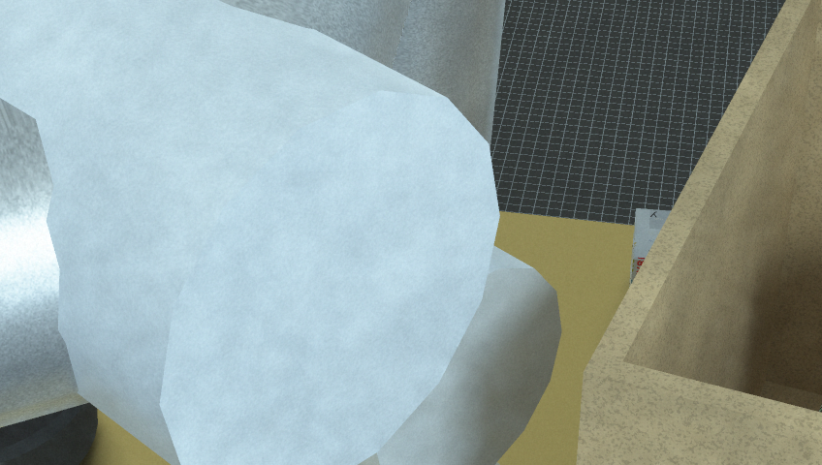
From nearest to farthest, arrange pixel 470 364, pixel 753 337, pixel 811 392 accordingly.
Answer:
pixel 470 364, pixel 753 337, pixel 811 392

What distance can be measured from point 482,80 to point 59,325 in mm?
282

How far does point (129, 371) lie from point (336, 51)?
0.272 ft

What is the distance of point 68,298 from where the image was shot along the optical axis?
390 millimetres

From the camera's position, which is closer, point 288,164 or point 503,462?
point 288,164

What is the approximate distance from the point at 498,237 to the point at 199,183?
0.65 m

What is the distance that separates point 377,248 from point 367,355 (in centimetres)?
2.7

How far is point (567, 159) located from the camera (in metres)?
2.57

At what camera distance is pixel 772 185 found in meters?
0.78

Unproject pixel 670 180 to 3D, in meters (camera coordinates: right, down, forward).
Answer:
(0.347, -0.069, 2.530)

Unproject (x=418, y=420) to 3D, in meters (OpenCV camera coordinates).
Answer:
(0.003, 0.068, 0.678)

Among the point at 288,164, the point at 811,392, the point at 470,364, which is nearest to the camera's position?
the point at 288,164

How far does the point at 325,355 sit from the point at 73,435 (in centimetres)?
45.7

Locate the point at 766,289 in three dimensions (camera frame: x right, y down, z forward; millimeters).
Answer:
(157, 25, 834)

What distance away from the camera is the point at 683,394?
556mm

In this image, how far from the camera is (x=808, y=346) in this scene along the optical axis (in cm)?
88.6

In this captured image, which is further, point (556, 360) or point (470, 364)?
point (556, 360)

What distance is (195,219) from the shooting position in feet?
1.21

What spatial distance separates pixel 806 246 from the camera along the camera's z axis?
85.7 centimetres

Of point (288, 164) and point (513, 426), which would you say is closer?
point (288, 164)

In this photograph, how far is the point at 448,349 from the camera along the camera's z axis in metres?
0.44

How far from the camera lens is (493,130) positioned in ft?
8.64

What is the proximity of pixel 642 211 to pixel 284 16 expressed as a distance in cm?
55.7
